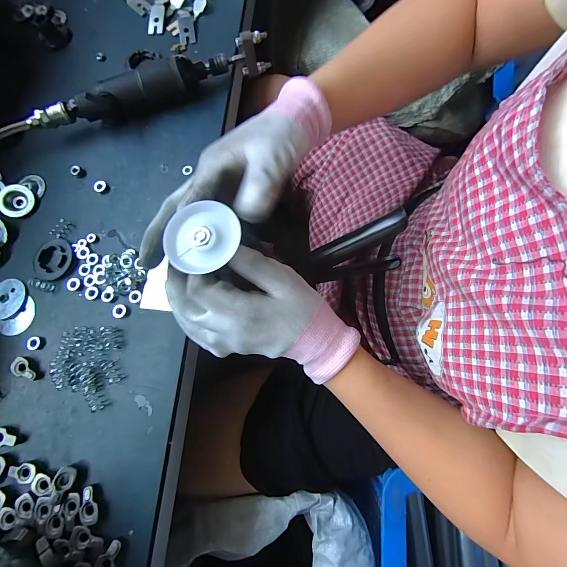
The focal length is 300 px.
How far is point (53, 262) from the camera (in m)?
0.321
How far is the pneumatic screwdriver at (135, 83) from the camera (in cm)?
34.7
